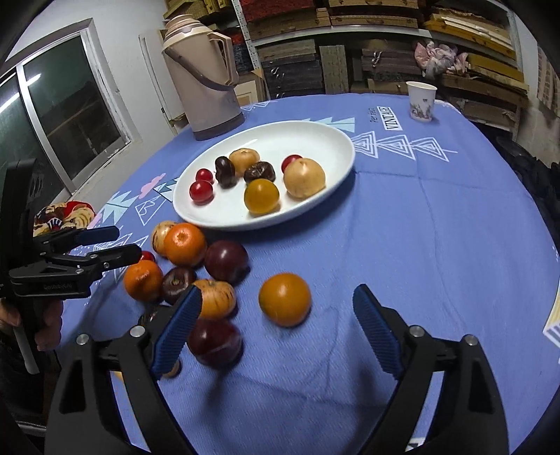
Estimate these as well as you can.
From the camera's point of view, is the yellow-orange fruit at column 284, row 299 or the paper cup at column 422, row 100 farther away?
The paper cup.
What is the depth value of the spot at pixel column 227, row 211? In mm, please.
260 millimetres.
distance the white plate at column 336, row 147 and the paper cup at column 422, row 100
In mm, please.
272 millimetres.
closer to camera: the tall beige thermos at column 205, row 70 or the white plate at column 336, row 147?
The white plate.
